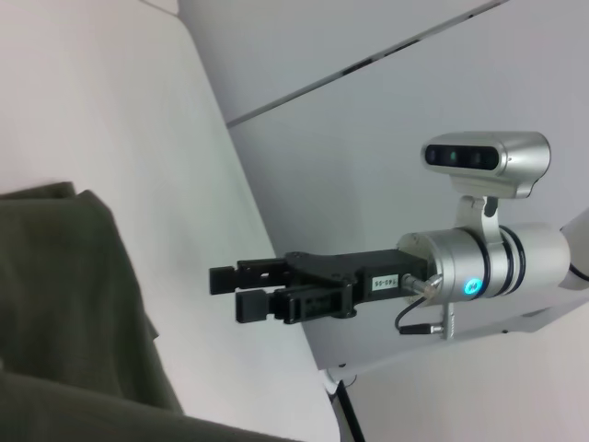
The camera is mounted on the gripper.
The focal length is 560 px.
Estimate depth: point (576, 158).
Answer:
65.2 centimeters
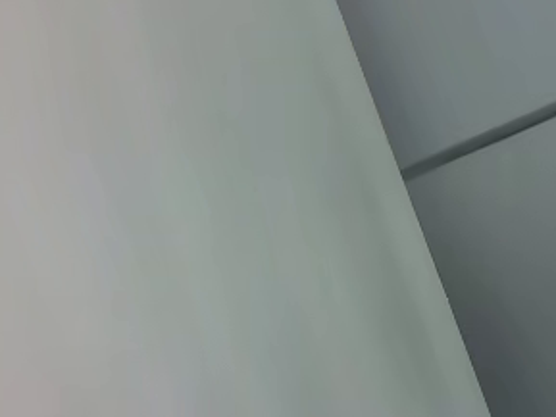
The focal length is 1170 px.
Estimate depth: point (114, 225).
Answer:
38.4 centimeters
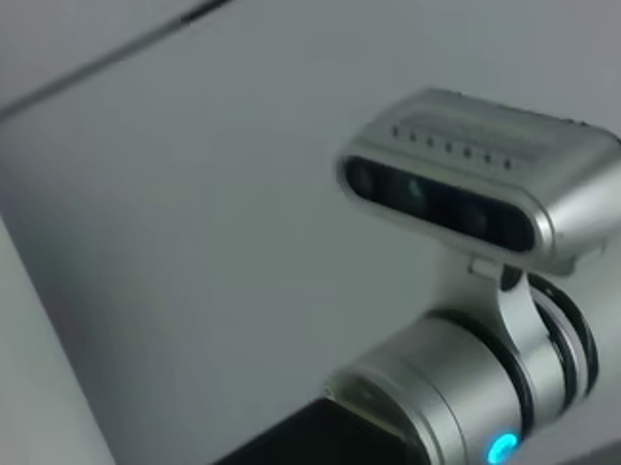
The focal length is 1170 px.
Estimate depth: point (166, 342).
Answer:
78.1 centimeters
